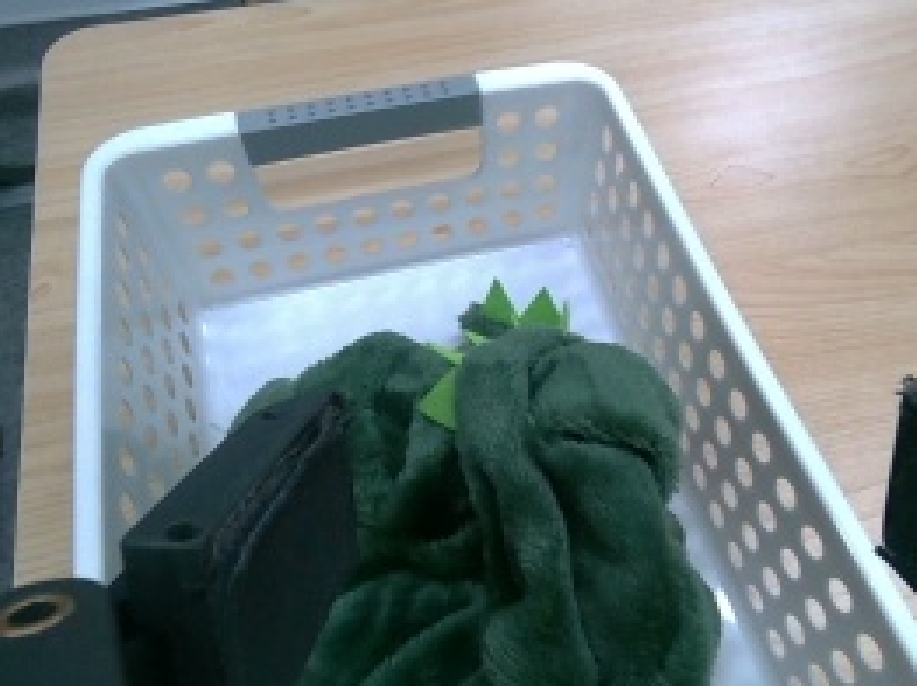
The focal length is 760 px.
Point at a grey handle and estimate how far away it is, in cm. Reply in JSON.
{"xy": [313, 127], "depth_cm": 24.7}
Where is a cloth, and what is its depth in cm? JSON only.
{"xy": [519, 642], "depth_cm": 15.4}
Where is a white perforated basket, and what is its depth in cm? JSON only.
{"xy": [236, 285], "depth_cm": 28.6}
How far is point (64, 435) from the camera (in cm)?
26.4
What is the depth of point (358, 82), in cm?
36.8
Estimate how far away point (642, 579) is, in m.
0.16
